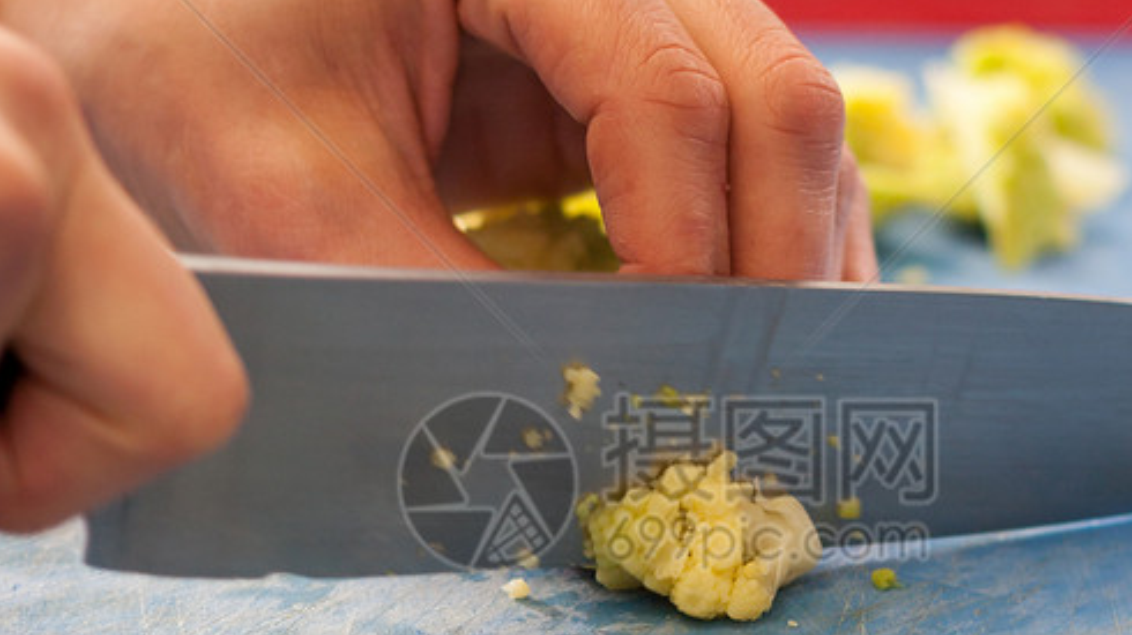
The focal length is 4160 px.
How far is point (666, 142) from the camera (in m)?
0.559
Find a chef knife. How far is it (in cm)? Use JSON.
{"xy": [779, 391], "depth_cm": 57.2}
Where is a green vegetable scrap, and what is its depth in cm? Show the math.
Pixel: (987, 142)
Edge pixels: (849, 107), (1126, 174)
Size in the image = √((1126 - 849)² + (174 - 107)²) = 285 px
Actual size ≈ 4.6 cm
Distance = focal length · actual size / size in the image = 4160 · 4.6 / 285 = 67.1 cm
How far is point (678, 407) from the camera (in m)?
0.571
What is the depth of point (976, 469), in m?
0.582
